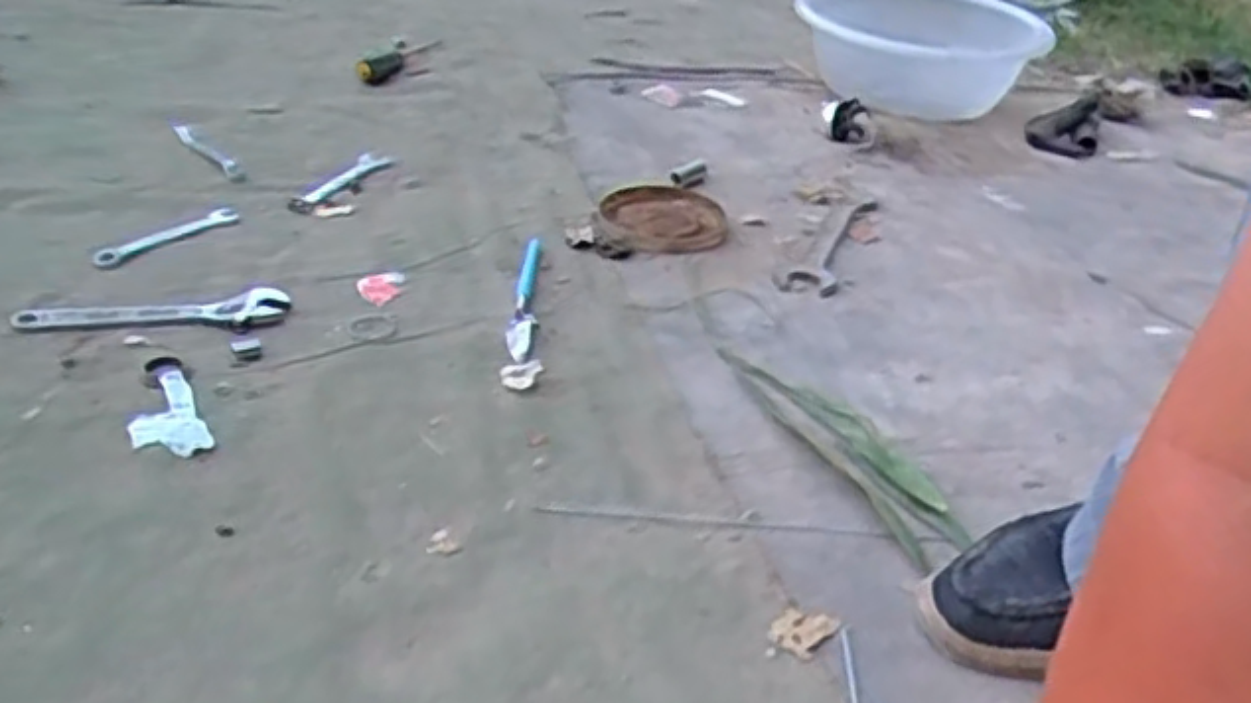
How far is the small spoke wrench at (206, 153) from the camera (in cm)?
110.9
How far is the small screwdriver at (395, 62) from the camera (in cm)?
143.4
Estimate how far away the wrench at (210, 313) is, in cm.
84.8
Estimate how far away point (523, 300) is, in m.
0.926
